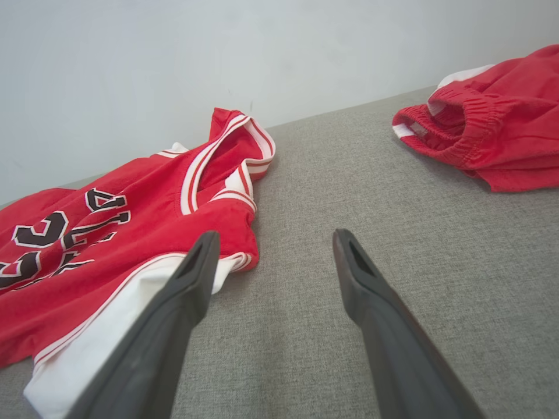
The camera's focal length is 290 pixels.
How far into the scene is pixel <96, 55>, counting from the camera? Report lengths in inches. 20.1 inches
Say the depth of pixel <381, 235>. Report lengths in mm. 189 millimeters
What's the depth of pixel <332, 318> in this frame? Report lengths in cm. 15.9 centimeters
